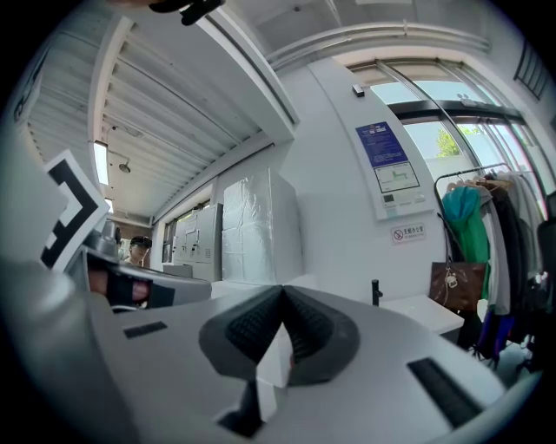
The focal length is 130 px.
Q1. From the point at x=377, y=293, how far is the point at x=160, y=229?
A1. 519.5 centimetres

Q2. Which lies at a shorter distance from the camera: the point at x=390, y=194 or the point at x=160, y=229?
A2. The point at x=390, y=194

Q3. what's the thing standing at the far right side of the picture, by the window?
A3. it's a rack with clothes hanging on it.

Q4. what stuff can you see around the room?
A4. clothes rack, brown bag, wall poster, small sign, windows, plastic-wrapped cabinet, a person, ceiling light

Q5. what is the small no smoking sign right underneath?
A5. it's under the blue and white poster on the wall.

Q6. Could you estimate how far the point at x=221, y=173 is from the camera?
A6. 185.0 centimetres

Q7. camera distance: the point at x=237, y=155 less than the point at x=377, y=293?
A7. No

